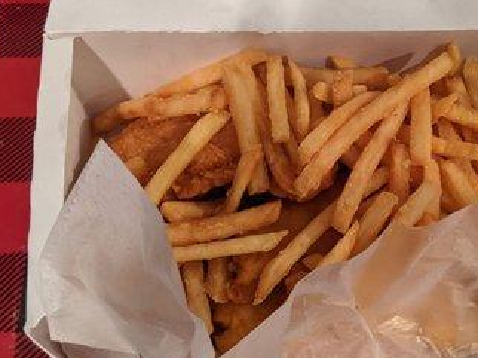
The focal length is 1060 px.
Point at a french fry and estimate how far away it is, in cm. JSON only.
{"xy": [370, 119], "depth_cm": 42.3}
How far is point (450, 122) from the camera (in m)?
0.447
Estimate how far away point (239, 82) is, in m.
0.447
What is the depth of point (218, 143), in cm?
45.1
